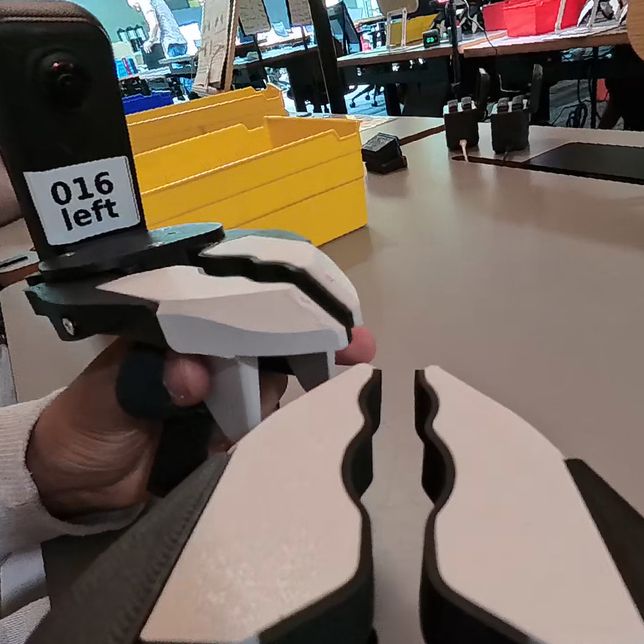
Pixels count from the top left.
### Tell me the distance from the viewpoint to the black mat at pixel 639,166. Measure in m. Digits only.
0.554

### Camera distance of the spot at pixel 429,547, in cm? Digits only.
7.2

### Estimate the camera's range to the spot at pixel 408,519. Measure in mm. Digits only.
224

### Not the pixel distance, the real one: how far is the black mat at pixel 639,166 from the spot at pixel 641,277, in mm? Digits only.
267

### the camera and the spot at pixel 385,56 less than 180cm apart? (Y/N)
N

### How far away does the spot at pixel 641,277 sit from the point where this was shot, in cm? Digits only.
35.6

